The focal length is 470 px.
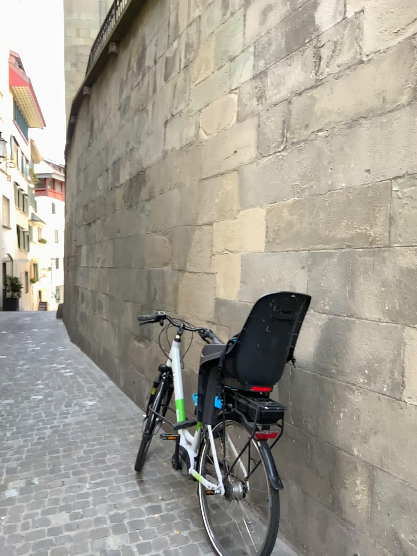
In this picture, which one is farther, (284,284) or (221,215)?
(221,215)

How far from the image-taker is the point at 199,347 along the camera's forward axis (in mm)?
3359

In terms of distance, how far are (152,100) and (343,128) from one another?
2808 millimetres

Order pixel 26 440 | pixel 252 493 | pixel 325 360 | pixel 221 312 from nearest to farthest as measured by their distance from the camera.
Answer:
pixel 325 360, pixel 252 493, pixel 221 312, pixel 26 440

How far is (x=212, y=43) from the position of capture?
327cm

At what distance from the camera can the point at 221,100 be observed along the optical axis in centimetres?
313

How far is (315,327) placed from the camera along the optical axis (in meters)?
2.22

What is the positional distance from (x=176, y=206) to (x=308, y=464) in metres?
2.29

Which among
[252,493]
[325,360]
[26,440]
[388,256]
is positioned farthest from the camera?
[26,440]

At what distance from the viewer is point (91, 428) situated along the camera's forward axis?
13.2ft

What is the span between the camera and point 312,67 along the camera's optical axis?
230 centimetres

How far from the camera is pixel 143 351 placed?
4.44m

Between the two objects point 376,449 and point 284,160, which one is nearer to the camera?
point 376,449

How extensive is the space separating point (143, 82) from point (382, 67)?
3.32 m

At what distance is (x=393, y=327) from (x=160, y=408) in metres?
1.91

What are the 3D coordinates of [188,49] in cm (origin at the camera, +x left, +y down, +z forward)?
(16, -177, 364)

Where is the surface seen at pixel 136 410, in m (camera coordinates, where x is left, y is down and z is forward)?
(0.70, 1.29, 4.49)

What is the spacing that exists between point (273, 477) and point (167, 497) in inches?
32.5

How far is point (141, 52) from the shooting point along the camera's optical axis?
4.81 m

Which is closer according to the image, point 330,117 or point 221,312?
point 330,117

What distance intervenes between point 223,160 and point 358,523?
2193 mm

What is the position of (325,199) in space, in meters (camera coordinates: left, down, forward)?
(-0.55, -0.36, 2.19)

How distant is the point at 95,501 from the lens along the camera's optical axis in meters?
2.83
